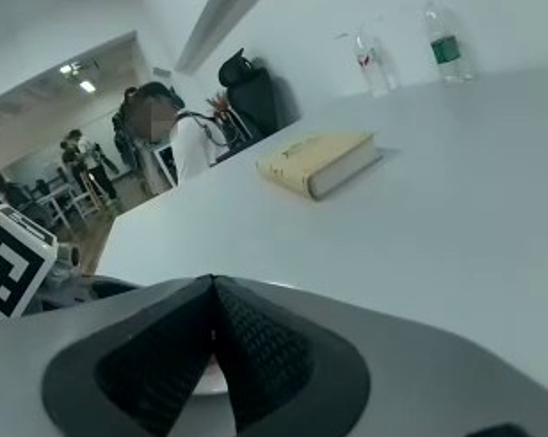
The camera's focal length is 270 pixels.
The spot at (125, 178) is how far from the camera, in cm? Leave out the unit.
400.1
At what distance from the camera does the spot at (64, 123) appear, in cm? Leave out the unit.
332.6
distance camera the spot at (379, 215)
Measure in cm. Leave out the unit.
32.7
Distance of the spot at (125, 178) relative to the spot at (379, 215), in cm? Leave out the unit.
452.6
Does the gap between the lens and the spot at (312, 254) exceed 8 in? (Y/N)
Y.
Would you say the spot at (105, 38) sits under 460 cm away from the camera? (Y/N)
Y.
